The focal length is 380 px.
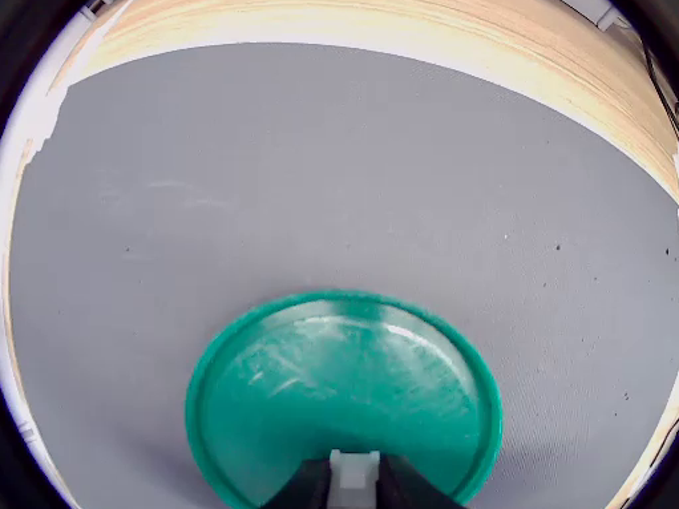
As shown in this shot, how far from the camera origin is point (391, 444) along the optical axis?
84 millimetres

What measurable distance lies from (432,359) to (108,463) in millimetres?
144

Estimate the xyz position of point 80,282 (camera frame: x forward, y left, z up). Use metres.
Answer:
(0.098, 0.094, -0.009)

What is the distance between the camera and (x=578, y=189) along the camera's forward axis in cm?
8.7

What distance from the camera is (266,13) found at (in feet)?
0.32

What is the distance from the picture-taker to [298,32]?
9.7cm

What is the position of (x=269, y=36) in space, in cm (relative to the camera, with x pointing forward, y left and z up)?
(9.7, 2.3, 7.1)

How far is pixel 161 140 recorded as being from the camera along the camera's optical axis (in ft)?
0.32

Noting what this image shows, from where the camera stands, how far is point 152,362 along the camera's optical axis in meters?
0.09

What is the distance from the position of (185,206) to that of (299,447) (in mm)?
72

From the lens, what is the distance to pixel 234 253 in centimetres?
9.3

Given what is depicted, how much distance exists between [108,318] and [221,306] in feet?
0.15

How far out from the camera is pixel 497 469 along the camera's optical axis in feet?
0.27

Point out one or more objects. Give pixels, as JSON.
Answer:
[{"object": "white terminal", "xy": [354, 508]}]

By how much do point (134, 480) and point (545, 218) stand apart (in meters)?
0.18
